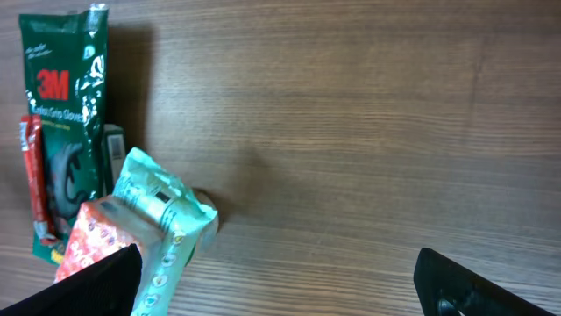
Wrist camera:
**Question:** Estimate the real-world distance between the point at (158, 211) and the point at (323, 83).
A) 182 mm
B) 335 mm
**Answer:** A) 182 mm

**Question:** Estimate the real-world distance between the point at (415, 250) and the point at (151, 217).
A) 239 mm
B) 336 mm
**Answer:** A) 239 mm

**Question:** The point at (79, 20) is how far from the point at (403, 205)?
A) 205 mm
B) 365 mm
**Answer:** B) 365 mm

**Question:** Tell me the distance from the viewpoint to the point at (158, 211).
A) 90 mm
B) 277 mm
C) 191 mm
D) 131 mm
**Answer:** C) 191 mm

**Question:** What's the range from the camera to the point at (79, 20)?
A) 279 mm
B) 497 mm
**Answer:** A) 279 mm

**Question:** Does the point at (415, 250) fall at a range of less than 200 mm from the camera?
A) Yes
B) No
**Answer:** B) No

